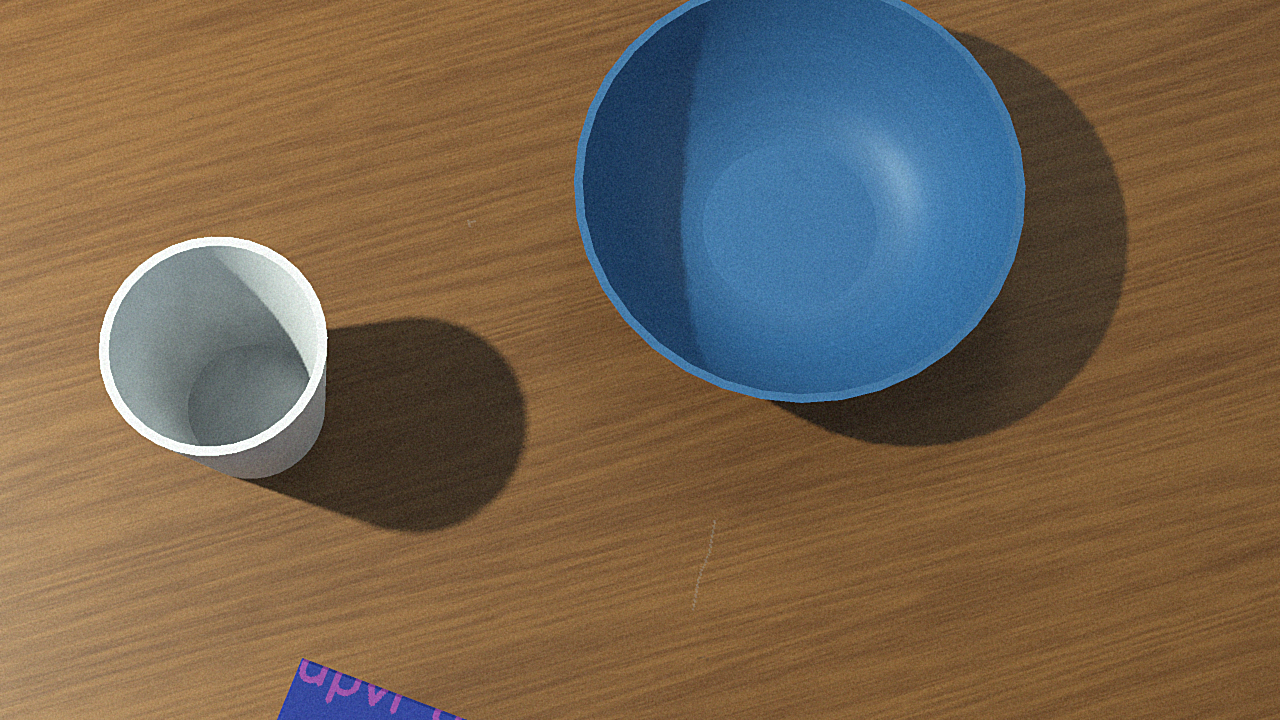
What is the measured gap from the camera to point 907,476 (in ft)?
2.707

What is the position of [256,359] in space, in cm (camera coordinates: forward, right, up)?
(83.0, -13.8, 0.0)

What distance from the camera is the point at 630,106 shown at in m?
0.825

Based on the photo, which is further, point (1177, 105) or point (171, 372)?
point (1177, 105)

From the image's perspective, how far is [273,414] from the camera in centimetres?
82.4

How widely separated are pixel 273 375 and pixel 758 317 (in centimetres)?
17.5

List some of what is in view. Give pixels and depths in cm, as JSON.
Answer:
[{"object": "cup", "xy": [219, 356], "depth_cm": 83.0}]

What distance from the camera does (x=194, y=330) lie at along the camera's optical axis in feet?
2.639

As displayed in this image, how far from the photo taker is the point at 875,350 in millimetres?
817

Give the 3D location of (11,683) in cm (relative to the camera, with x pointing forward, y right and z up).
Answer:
(80.3, -21.8, -11.2)

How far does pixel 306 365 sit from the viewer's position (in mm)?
820

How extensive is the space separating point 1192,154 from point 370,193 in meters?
0.304

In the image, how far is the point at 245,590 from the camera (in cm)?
81.2

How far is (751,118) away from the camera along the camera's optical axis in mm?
853

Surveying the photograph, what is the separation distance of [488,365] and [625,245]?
6.6cm

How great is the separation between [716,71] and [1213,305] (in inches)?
7.88

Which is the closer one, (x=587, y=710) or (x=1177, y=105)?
(x=587, y=710)

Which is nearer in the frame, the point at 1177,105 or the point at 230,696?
the point at 230,696
